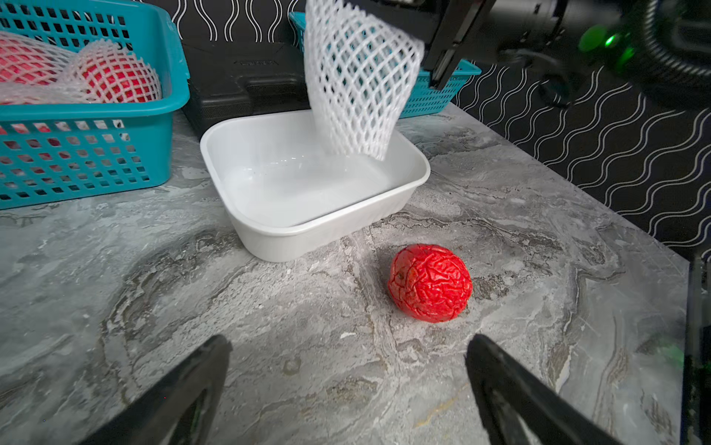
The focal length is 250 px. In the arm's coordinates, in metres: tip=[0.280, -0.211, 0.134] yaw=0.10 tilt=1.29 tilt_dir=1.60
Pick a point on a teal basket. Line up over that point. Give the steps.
Teal basket: pixel (94, 149)
Going straight down, the gripper lands at: (308, 417)
Error right in the picture ≈ -0.203 m
Error up in the picture ≈ 0.148 m
Picture right, in the arm's axes = (cos(yaw), sin(yaw)) = (cos(0.10), sin(0.10)) = (0.995, 0.100)
Picture up, in the arm's axes = (-sin(yaw), cos(yaw)) = (-0.100, 0.995)
Move = error right × picture right + error up × picture up = -0.203 × (0.995, 0.100) + 0.148 × (-0.100, 0.995) = (-0.217, 0.127) m
New position = tip + move = (0.280, -0.211) + (-0.217, 0.127) = (0.063, -0.084) m
Length of the move = √((-0.217)² + 0.127²) = 0.251 m
Lined up before the move (within 0.02 m)? 0.251 ≥ 0.02, so no
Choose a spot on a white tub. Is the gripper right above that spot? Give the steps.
White tub: pixel (300, 195)
Going straight down, the gripper lands at: (308, 417)
Error right in the picture ≈ -0.036 m
Error up in the picture ≈ 0.204 m
Picture right, in the arm's axes = (cos(yaw), sin(yaw)) = (cos(0.10), sin(0.10)) = (0.995, 0.100)
Picture up, in the arm's axes = (-sin(yaw), cos(yaw)) = (-0.100, 0.995)
Move = error right × picture right + error up × picture up = -0.036 × (0.995, 0.100) + 0.204 × (-0.100, 0.995) = (-0.056, 0.199) m
New position = tip + move = (0.280, -0.211) + (-0.056, 0.199) = (0.224, -0.012) m
Length of the move = √((-0.056)² + 0.199²) = 0.207 m
Lined up (within 0.02 m)? 0.207 ≥ 0.02, so no
